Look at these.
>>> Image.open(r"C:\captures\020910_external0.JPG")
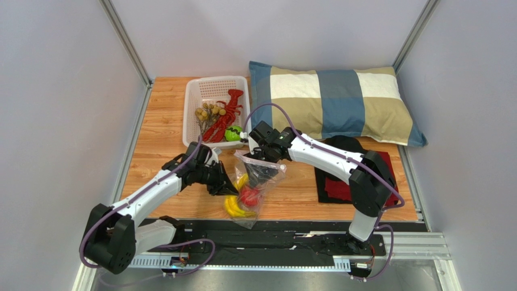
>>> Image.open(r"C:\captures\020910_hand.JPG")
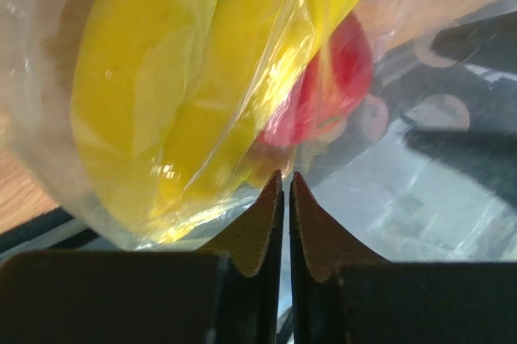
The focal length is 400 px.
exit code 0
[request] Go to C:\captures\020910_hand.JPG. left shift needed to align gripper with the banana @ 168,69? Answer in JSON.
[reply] {"estimate": true}
